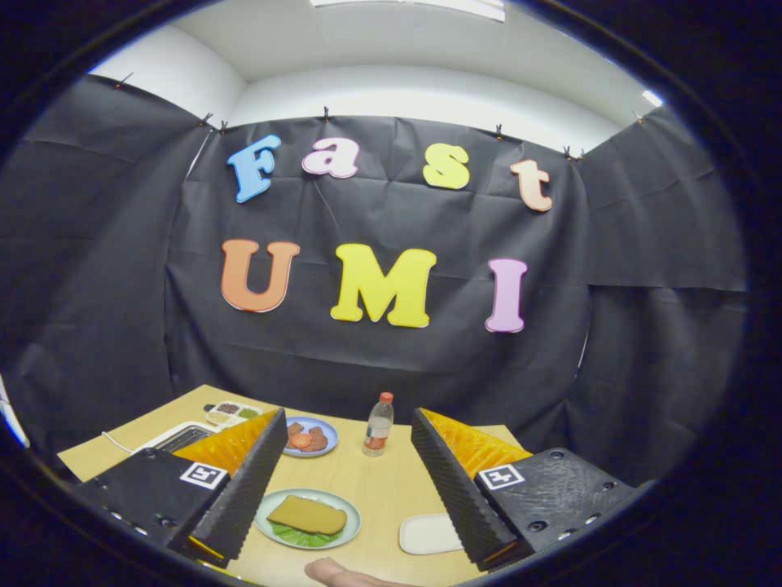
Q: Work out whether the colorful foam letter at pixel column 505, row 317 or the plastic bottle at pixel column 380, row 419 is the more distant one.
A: The colorful foam letter
